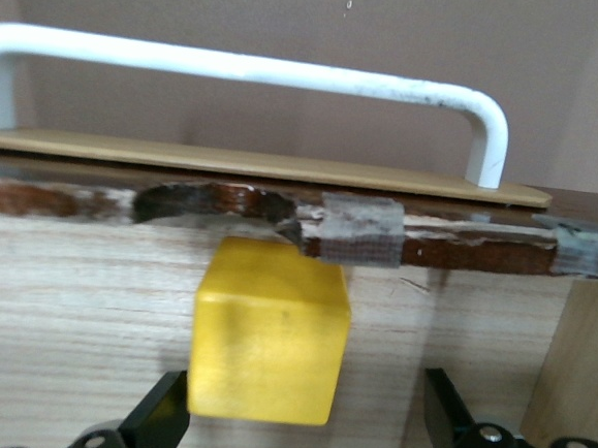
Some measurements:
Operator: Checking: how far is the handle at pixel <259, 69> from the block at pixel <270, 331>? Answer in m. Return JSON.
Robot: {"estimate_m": 0.080}
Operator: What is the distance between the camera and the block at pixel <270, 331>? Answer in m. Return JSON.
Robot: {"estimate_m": 0.126}
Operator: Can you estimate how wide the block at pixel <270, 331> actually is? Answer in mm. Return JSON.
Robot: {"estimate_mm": 49}
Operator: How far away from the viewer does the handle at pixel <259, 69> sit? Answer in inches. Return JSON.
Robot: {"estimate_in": 4.6}
